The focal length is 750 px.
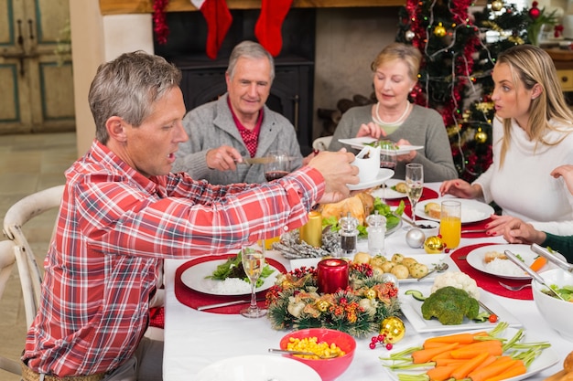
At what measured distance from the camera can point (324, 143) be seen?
3.81m

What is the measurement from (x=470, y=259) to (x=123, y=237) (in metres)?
1.00

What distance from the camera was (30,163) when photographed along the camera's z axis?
675 cm

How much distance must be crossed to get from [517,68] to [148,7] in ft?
8.59

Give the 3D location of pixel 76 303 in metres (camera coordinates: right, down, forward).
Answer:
(-0.51, 0.27, 1.81)

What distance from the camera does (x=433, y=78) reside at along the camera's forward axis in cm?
437

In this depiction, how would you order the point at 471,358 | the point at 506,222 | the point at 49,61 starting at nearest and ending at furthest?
the point at 471,358 < the point at 506,222 < the point at 49,61

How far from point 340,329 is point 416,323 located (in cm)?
18

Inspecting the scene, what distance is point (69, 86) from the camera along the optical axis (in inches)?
307

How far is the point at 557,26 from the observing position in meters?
5.66

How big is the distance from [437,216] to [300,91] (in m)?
2.67

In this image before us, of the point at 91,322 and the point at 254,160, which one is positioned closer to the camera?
the point at 91,322

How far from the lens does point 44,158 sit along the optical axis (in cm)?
692

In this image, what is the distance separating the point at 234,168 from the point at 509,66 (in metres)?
1.06

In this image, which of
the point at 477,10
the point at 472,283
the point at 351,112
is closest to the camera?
the point at 472,283

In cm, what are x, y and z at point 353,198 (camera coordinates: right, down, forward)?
(22, 3, 242)

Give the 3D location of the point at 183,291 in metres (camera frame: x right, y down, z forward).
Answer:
(-0.27, 0.27, 1.97)

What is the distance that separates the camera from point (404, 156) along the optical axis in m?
3.13

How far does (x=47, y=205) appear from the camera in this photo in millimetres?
2482

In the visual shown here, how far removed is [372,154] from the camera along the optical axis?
2.09m

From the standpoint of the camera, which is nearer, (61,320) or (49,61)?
(61,320)

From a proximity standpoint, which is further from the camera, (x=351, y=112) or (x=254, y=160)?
(x=351, y=112)

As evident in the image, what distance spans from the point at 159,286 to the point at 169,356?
1.03 metres
